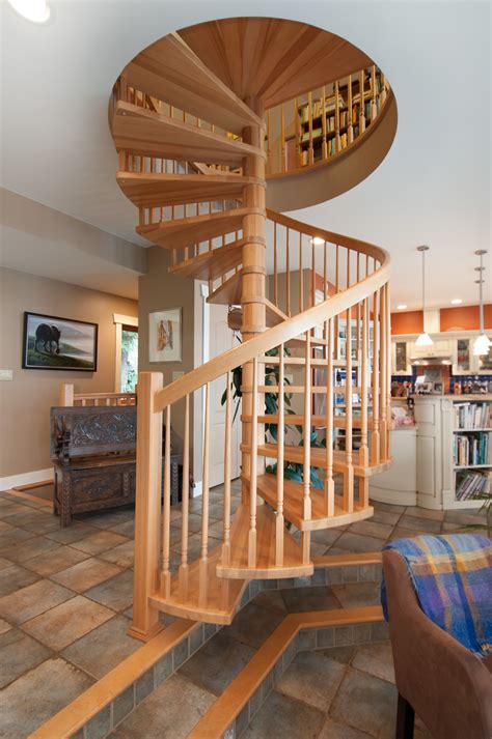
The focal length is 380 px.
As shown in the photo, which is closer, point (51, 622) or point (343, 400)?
point (51, 622)

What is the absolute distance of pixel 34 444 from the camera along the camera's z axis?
178 inches

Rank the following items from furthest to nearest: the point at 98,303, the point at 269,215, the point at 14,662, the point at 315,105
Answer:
the point at 98,303 → the point at 315,105 → the point at 269,215 → the point at 14,662

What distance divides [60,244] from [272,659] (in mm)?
3535

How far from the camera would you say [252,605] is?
7.15 ft

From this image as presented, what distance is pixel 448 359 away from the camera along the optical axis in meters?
6.71

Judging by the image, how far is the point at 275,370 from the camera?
2936 millimetres

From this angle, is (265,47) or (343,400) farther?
(343,400)

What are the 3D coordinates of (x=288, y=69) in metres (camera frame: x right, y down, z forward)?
(0.24, -1.72, 2.19)

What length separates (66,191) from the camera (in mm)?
3059

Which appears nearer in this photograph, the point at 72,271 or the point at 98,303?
the point at 72,271

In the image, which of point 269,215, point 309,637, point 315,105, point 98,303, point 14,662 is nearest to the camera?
point 14,662

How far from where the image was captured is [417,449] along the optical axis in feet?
12.4

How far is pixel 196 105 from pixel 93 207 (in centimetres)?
163

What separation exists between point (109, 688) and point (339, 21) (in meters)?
2.77

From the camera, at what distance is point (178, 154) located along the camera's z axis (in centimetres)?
230

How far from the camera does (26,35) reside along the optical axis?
168cm

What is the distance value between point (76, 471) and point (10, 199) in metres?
2.27

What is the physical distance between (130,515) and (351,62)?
354 centimetres

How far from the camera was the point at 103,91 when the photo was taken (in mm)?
2035

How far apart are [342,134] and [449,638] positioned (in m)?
3.63

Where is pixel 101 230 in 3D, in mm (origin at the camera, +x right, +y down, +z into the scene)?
(-1458, -1400, 3836)

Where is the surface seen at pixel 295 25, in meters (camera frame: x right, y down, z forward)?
(0.25, -1.72, 1.90)
